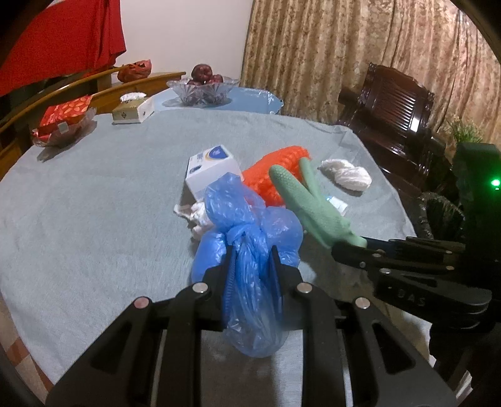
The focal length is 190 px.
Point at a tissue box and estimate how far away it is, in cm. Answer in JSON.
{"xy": [213, 163], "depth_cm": 19.7}
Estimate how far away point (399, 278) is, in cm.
8.0
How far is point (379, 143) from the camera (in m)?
1.036
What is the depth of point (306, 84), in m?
1.822
